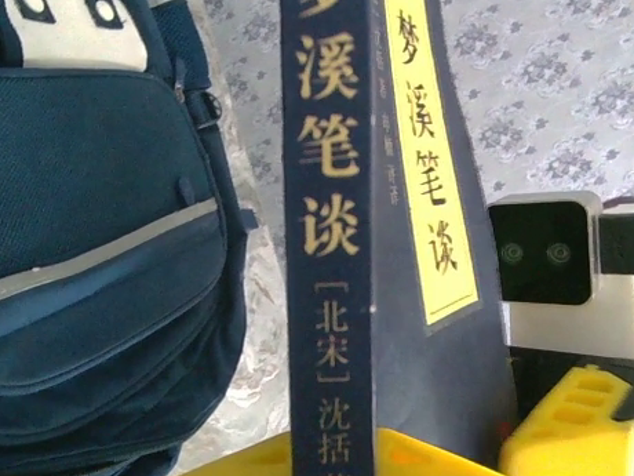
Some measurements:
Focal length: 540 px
> what is distance of the spot at 79,185 to the camera
In centimetres, please. Reply in plain English.
Around 30.7 centimetres.
> Give the 3D distance separating the spot at 87,316 and the spot at 79,185. In centimetres, please. Reply in plain English.
About 7.5 centimetres, straight-line.
> If you measured straight from the spot at 232,400 to the spot at 25,305 with a ruler, what would you get in centimetres? Reply in plain English.
Just about 29.3 centimetres.
> From the camera, how far is the spot at 87,316 in centimetres? Reply in plain English.
Close to 29.1 centimetres.
> Compute the norm of the vector from the spot at 51,425 to the spot at 24,414. In centimetres, please. Reply in plain English.
Roughly 1.6 centimetres.
> the spot at 232,400 further from lens than the spot at 24,414
Answer yes or no.
Yes.
> If I'm looking through this camera, how far away is the spot at 2,177 in centimetres? Reply in plain English.
That's 26.4 centimetres.
